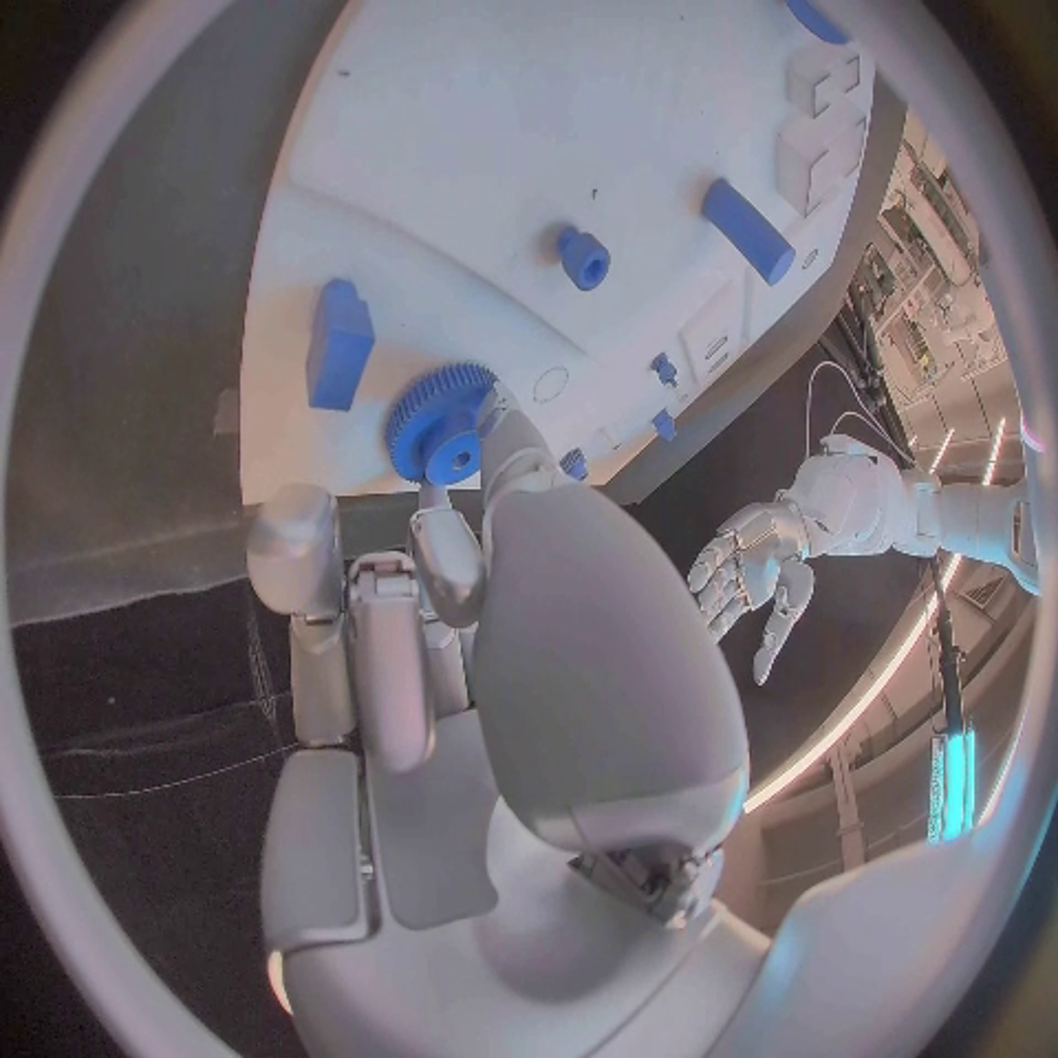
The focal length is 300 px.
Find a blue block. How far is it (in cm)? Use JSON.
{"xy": [342, 340], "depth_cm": 5.7}
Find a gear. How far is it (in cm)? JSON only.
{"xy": [439, 426], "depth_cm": 11.8}
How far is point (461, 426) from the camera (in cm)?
11.8
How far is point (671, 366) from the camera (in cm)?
18.9
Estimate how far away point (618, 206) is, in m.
0.07
